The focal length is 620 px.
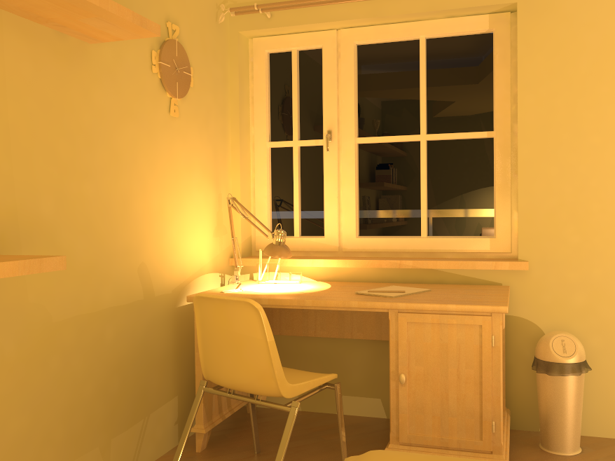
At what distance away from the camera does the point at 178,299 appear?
9.74 feet

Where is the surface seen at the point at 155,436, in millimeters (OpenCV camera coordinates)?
(-672, 912, 2780)

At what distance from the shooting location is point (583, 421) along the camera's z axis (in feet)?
9.70

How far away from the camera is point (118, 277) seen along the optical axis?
99.5 inches

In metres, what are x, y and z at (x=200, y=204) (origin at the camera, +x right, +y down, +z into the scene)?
(-0.54, -0.13, 3.17)

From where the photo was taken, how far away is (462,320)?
2.45 meters

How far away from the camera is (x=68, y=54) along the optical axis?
7.39 ft

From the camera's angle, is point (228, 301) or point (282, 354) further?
point (282, 354)

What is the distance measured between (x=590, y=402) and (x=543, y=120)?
54.0 inches

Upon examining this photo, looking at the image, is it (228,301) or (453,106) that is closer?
(228,301)

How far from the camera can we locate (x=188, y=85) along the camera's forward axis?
3011 mm

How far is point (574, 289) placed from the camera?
2949 millimetres

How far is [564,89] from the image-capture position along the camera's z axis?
9.63ft

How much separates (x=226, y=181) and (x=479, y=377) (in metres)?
1.74

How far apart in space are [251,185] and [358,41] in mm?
1012

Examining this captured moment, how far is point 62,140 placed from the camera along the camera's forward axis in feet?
7.28

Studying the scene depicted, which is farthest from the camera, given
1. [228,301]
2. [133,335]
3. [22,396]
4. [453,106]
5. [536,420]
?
[453,106]

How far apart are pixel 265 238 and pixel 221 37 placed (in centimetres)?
114

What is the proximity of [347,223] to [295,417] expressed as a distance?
4.63 ft

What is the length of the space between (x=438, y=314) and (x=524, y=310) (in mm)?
774

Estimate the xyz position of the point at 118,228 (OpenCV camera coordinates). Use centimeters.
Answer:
(-76, -1, 253)

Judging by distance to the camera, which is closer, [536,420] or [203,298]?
[203,298]

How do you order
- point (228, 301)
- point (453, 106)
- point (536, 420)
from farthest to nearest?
point (453, 106), point (536, 420), point (228, 301)
